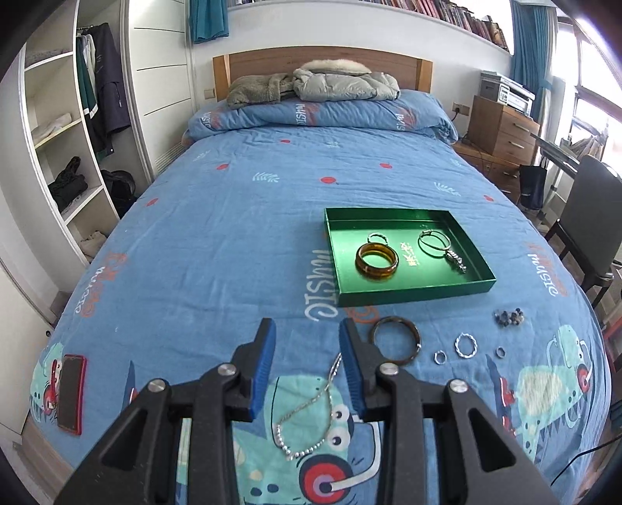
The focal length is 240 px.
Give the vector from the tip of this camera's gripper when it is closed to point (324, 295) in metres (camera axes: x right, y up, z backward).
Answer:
(0.025, -0.016, -0.232)

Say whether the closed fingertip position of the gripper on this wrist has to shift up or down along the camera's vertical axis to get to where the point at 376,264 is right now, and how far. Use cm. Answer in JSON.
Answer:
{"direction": "up", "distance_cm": 3.0}

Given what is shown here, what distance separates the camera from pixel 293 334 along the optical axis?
12.51 inches

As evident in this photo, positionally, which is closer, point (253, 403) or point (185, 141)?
point (253, 403)

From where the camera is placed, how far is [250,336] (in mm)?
316

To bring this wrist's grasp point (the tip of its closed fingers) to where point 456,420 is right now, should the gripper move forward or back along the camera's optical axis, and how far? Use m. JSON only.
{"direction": "back", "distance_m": 0.083}

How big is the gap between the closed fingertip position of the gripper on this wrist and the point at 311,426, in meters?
0.191

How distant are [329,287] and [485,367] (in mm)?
282

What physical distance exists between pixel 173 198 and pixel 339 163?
541 millimetres

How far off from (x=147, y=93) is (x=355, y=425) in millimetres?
1644

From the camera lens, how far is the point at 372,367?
0.078 meters

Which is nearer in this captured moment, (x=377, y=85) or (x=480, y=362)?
(x=480, y=362)

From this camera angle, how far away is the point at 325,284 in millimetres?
376

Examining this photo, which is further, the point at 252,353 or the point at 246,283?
the point at 246,283

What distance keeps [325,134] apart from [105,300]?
1053 mm

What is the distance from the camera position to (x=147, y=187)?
117.7 centimetres

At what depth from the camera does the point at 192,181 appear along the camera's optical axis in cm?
69.0

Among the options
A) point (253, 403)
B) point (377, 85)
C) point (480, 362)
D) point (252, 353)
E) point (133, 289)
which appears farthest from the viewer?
point (377, 85)

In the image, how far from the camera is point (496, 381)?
23.7 cm

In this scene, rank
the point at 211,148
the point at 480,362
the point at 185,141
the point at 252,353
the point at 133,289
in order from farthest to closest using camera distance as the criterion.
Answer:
the point at 185,141 → the point at 211,148 → the point at 133,289 → the point at 480,362 → the point at 252,353

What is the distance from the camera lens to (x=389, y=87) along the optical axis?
1024 mm

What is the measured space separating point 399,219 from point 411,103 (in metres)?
1.080

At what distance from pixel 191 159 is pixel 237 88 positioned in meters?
0.535

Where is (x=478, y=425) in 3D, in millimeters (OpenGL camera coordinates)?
(51, -50, -45)

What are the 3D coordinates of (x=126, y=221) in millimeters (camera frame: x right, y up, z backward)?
(-564, 127, -579)

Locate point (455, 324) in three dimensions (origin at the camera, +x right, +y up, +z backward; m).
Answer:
(0.229, -0.098, -0.311)

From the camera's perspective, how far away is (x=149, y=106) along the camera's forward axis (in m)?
0.933
